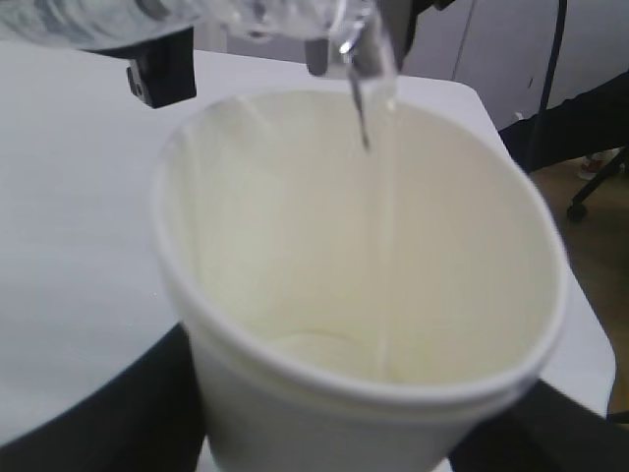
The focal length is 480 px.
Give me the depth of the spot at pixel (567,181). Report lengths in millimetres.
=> Roughly 1945mm from the viewpoint.
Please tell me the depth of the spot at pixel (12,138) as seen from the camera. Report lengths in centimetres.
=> About 38.0cm from the camera.
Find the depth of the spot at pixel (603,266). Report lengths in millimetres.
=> About 1525mm from the camera.
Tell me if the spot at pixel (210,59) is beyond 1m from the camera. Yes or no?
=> no
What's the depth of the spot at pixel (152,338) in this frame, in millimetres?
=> 238mm or so.
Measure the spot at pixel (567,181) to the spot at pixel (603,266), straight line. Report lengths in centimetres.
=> About 52.7cm.
